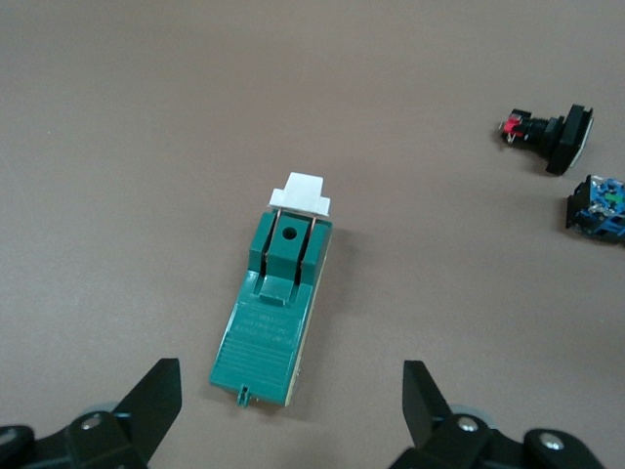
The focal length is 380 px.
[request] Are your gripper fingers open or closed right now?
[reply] My gripper fingers are open.
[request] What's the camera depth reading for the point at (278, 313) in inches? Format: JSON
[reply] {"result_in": 8.8}
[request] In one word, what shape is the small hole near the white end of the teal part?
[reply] Round
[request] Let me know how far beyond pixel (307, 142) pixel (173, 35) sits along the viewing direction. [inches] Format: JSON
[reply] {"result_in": 2.6}
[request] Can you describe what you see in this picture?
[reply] A teal plastic part with a white tab lies on a plain greyish-brown surface between two black gripper fingers, with a black and red component and a partly visible black and blue one off to the right.
